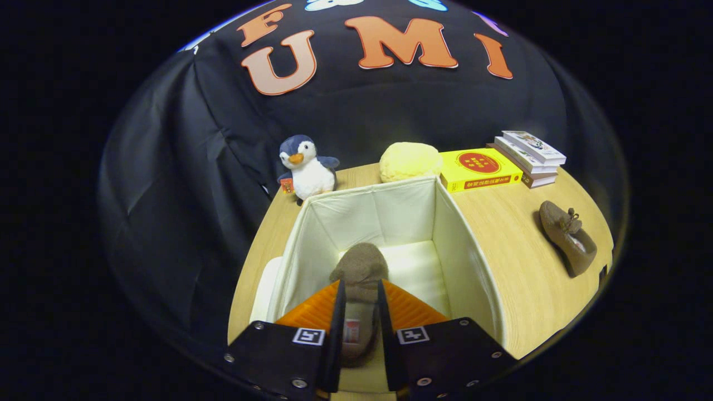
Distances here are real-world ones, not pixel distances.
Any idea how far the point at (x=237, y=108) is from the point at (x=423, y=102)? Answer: Roughly 0.762 meters in a straight line.
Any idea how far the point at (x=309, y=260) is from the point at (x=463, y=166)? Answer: Roughly 0.465 meters in a straight line.
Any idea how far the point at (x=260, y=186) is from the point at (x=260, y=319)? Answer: Roughly 0.802 meters in a straight line.
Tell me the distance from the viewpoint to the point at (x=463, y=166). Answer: Its depth is about 0.442 meters.
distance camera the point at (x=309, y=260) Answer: The camera is 0.216 meters from the point at (x=309, y=260).
